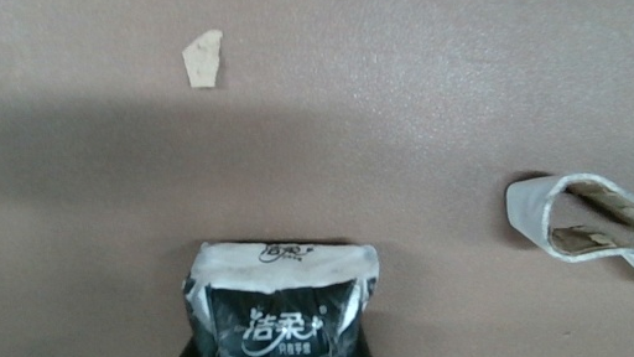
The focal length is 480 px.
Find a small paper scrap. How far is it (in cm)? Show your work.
Position in the image: (201, 56)
Opposite edges: (197, 87), (203, 33)
Span in the image = √((203 − 197)² + (87 − 33)²) = 54 px
Real span ≈ 1.6 cm
Depth = focal length × real span ÷ span in the image = 480 × 1.6 ÷ 54 = 14.2 cm
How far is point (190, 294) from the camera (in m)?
0.124
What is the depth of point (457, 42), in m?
0.149
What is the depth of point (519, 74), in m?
0.151
